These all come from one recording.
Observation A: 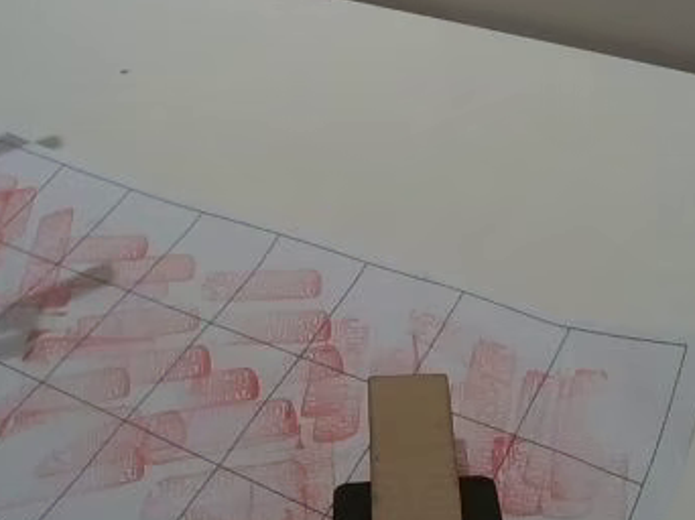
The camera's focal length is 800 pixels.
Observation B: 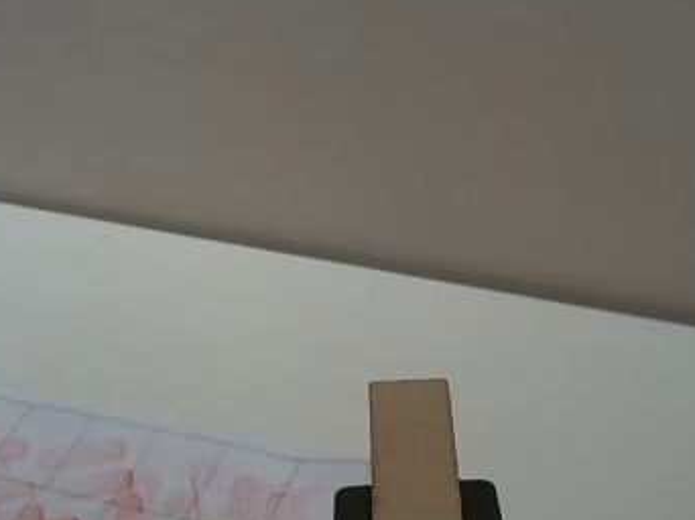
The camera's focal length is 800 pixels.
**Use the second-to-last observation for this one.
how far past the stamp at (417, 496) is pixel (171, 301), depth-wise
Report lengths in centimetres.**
8.3 centimeters.

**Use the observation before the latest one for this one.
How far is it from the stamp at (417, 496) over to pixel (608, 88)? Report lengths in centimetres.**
Approximately 17.7 centimeters.

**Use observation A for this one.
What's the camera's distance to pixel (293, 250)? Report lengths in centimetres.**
The depth is 24.6 centimeters.

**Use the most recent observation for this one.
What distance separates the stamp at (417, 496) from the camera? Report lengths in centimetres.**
Its depth is about 15.6 centimeters.

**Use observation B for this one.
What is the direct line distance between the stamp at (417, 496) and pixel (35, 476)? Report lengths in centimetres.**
Approximately 22.0 centimeters.

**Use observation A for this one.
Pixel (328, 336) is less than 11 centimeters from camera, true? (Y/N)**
N

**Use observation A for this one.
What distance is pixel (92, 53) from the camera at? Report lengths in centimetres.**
Roughly 33.6 centimeters from the viewpoint.

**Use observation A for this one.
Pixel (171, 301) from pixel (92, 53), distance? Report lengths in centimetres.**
Roughly 14.6 centimeters.

